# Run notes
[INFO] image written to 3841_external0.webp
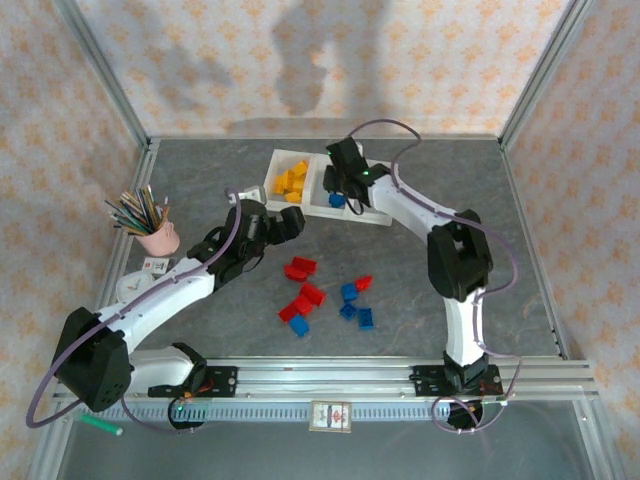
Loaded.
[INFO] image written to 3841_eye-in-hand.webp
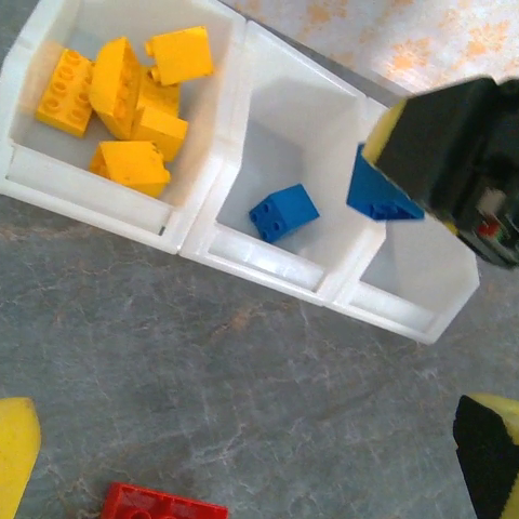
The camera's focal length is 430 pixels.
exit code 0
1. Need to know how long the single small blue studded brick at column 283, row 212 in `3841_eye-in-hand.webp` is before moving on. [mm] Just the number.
50
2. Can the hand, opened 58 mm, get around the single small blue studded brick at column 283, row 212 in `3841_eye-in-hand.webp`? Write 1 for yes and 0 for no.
1
